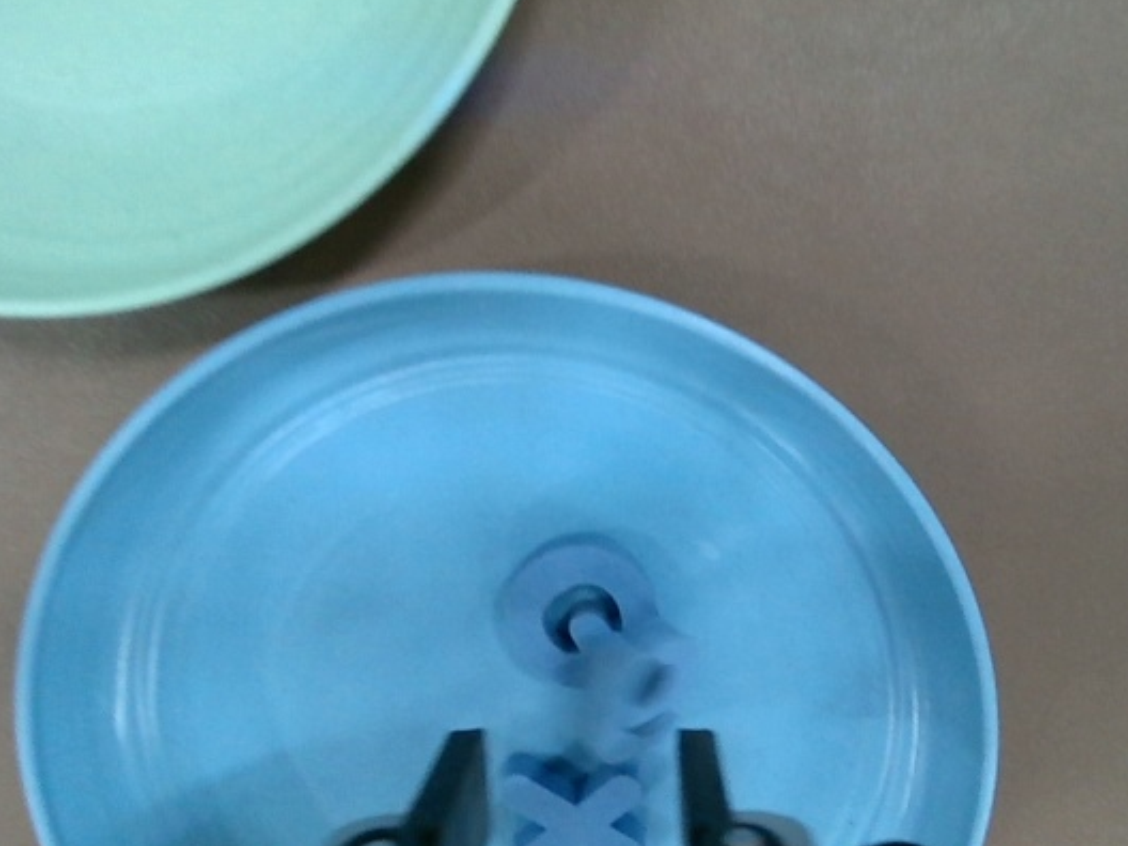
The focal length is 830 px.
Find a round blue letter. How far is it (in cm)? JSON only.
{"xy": [582, 612], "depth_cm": 17.8}
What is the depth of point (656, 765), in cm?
18.8
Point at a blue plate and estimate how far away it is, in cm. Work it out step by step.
Pixel: (204, 592)
Opposite edges: (24, 625), (981, 625)
Size in the image = 981 - 24 = 957 px
Real size ≈ 18.9 cm
Depth = focal length * real size / size in the image = 830 * 18.9 / 957 = 16.4 cm
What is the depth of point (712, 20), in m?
0.164
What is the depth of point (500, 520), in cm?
17.8
